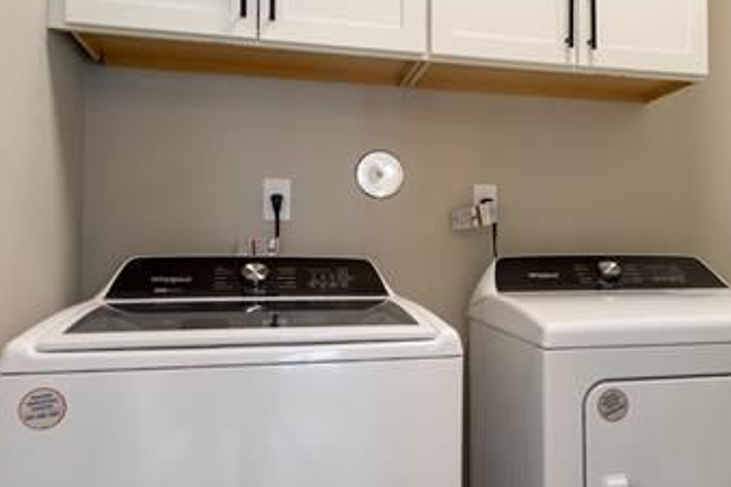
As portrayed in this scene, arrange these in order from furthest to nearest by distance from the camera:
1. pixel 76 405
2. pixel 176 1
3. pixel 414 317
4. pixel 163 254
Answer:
pixel 163 254
pixel 176 1
pixel 414 317
pixel 76 405

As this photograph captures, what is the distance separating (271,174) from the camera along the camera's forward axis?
2.06 metres

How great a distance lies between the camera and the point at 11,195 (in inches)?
57.9

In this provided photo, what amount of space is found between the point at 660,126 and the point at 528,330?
3.98 feet

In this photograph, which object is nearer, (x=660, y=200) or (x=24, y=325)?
(x=24, y=325)

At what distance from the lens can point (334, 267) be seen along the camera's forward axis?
6.07 ft

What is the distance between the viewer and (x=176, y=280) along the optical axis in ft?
5.82

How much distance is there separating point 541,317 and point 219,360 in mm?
598

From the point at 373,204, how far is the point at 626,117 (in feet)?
2.86

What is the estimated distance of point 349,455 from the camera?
1.09 metres

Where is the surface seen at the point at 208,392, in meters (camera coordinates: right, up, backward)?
(-0.22, -0.23, -1.09)

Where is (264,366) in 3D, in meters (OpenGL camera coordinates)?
(-0.14, -0.19, -1.10)

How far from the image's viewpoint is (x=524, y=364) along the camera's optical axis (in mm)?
1347

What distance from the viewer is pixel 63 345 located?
110 cm

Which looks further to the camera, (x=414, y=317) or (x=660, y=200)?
(x=660, y=200)

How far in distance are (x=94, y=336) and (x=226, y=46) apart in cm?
90

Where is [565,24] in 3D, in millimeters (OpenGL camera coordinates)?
(525, 552, -1777)

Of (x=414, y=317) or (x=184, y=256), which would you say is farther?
(x=184, y=256)

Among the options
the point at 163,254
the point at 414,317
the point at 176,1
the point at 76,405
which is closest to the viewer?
the point at 76,405

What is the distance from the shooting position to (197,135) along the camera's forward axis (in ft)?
6.76

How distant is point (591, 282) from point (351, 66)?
2.87ft

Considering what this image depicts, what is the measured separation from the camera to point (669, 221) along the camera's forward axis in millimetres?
2167

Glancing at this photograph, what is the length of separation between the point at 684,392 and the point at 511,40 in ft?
3.23
